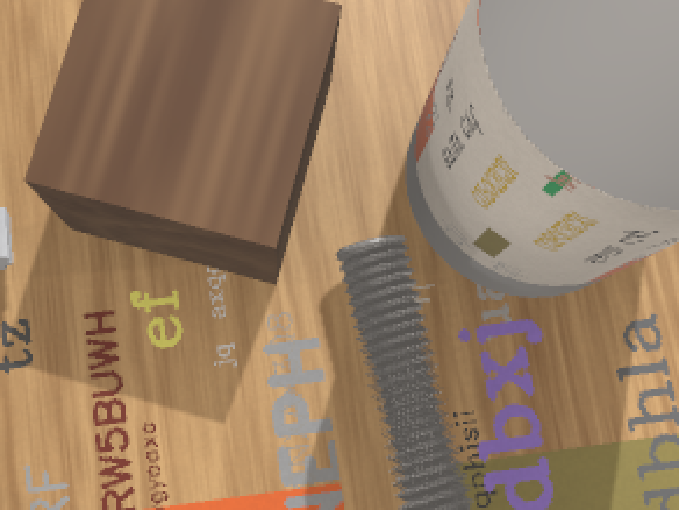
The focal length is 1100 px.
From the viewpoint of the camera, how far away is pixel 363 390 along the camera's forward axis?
189 millimetres

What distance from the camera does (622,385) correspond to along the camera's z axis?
0.629ft

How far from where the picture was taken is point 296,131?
15.7cm

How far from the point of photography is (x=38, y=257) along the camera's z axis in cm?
18.9
